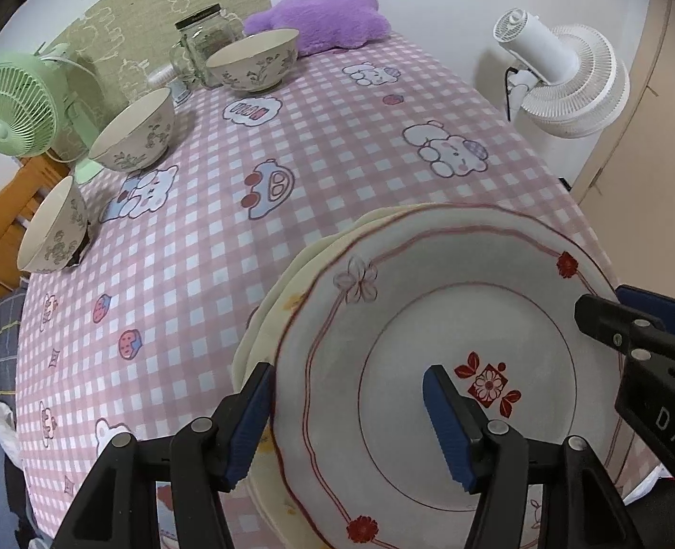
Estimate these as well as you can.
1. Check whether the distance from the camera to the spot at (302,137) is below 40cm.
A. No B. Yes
B
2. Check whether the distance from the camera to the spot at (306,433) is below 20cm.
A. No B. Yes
B
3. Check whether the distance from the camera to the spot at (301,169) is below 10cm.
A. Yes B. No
B
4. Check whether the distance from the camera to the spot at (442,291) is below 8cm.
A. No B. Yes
A
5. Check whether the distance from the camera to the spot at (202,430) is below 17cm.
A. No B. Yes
B
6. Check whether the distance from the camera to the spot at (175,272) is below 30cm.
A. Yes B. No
A
